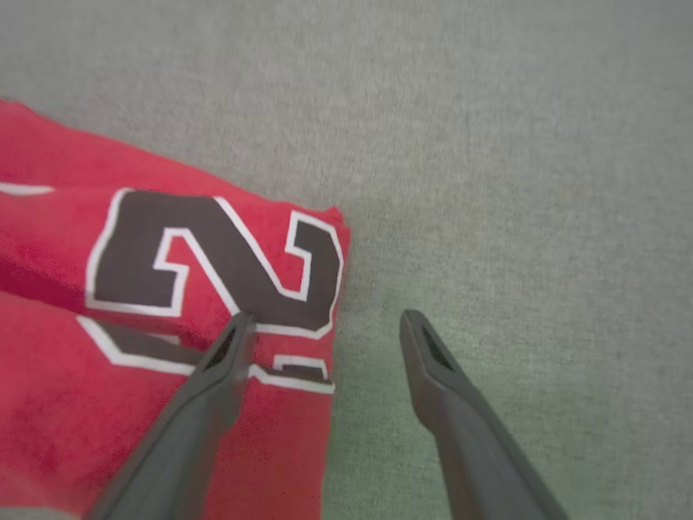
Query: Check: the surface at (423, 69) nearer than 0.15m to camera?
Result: No
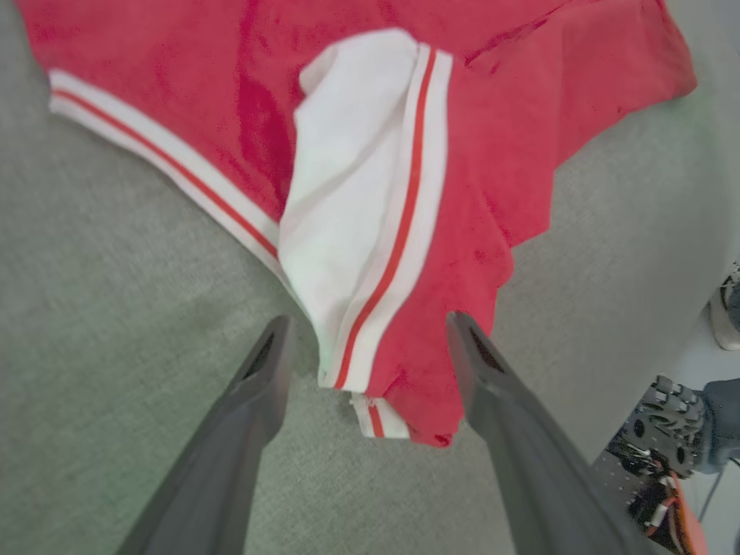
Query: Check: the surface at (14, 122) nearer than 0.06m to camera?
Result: No
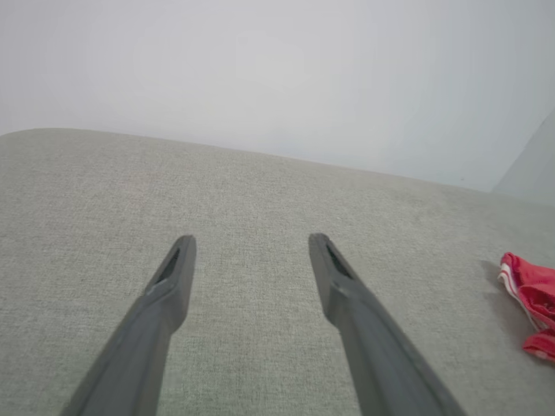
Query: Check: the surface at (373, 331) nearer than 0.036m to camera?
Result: No
